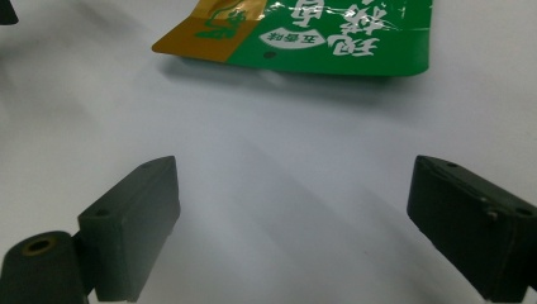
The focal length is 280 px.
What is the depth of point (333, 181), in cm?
12.9
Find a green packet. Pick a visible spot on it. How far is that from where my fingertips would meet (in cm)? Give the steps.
Where the fingertips would meet: pixel (289, 167), depth ≈ 11.2 cm
Green packet: pixel (343, 37), depth ≈ 15.9 cm
Forward = object depth - fingertip depth = 15.9 - 11.2 = 4.7 cm
Right of the fingertips ≈ 3.5 cm
Down from the fingertips ≈ -7.3 cm
Total distance = √(forward² + right² + down²) = √(4.7² + 3.5² + (-7.3)²) = 9.4 cm
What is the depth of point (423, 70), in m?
0.132
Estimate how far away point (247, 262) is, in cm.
12.0
